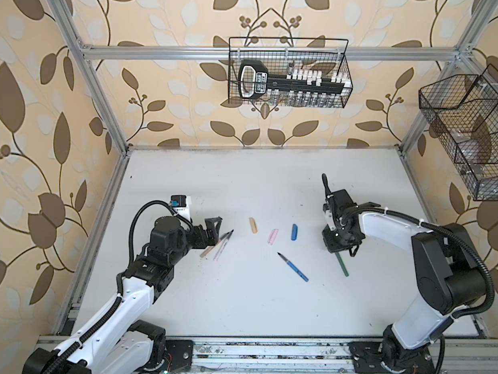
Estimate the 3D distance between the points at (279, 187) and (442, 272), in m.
0.647
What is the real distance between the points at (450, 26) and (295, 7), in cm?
46.7
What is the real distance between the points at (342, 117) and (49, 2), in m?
1.002
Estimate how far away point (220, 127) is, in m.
1.182
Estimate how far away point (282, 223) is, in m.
1.004
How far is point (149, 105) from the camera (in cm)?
110.9
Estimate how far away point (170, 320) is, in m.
0.828
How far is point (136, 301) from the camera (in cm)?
53.9
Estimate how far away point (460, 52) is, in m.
0.907
